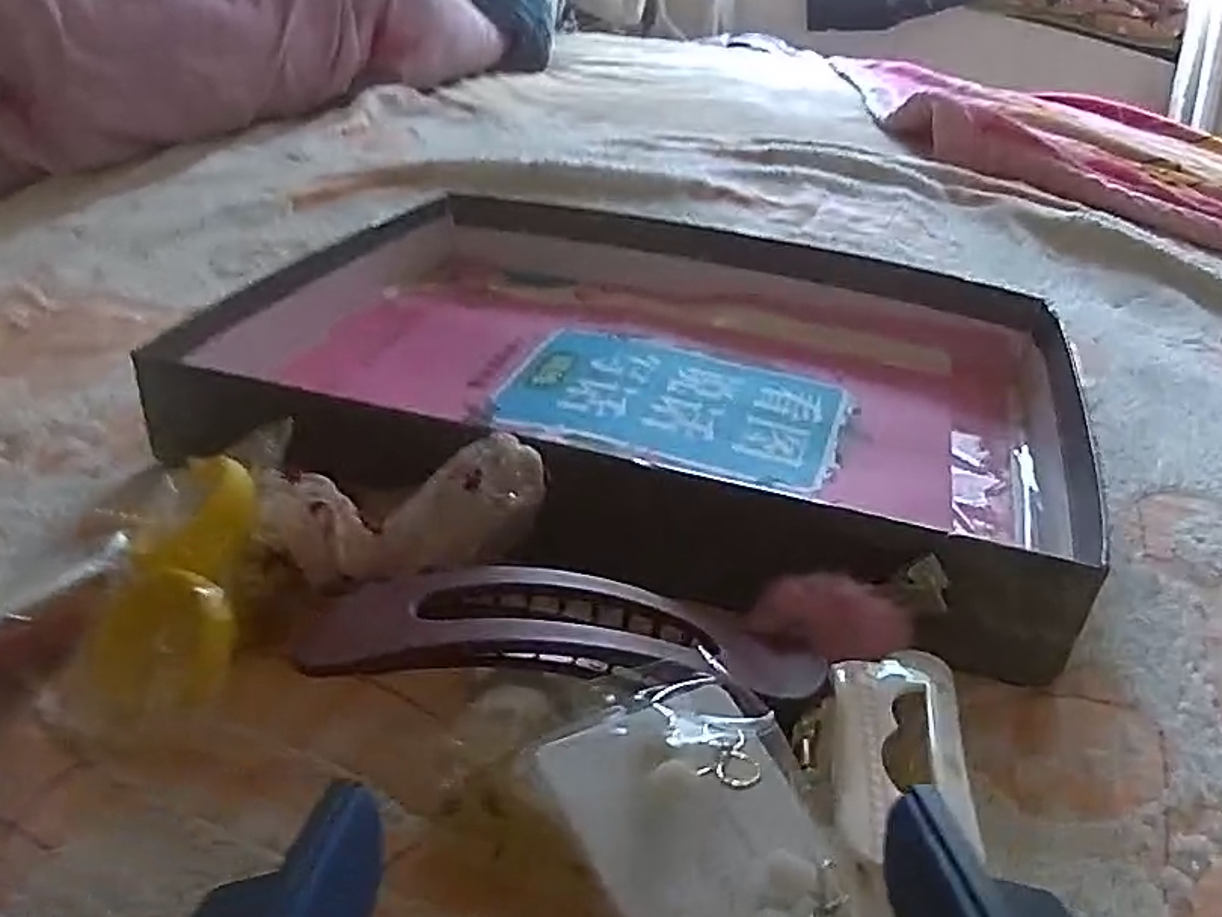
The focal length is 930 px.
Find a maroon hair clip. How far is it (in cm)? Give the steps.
Position in the image: (486, 616)
Opposite edges: (322, 614), (765, 643)
Apparent size = √((765 − 322)² + (643 − 614)²) = 444 px
Physical size ≈ 9.3 cm
Distance from the camera = focal length × physical size / apparent size = 930 × 9.3 / 444 = 19.5 cm
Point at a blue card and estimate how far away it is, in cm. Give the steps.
Position in the image: (644, 397)
Opposite edges: (518, 369), (839, 441)
Apparent size = √((839 − 518)² + (441 − 369)²) = 329 px
Physical size ≈ 12.5 cm
Distance from the camera = focal length × physical size / apparent size = 930 × 12.5 / 329 = 35.3 cm
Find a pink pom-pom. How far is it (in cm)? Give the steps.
Position in the image: (838, 616)
Opposite edges: (762, 592), (910, 643)
Apparent size = √((910 − 762)² + (643 − 592)²) = 157 px
Physical size ≈ 3.6 cm
Distance from the camera = focal length × physical size / apparent size = 930 × 3.6 / 157 = 21.3 cm
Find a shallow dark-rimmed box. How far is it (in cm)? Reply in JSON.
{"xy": [736, 410], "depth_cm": 33.5}
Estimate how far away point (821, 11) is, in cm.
239.9
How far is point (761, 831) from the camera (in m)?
0.142
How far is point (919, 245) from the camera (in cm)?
55.4
